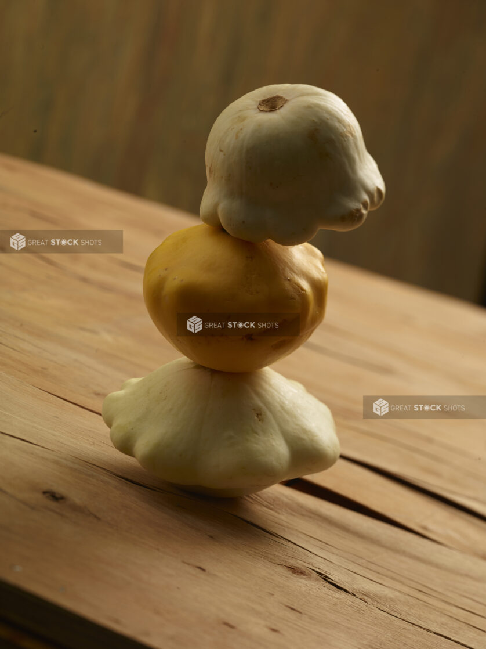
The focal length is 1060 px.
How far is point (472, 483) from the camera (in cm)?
53.9
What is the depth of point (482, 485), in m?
0.54
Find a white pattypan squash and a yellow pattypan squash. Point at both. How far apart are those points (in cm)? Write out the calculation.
White pattypan squash: at (221, 428), depth ≈ 41.5 cm
Yellow pattypan squash: at (234, 294), depth ≈ 39.5 cm
Difference across the image ≈ 5.2 cm
Depth difference = 41.5 - 39.5 = 2.0 cm
Total distance = √(difference across the image² + depth difference²) = √(5.2² + 2.0²) = 5.6 cm
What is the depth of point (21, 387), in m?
0.47
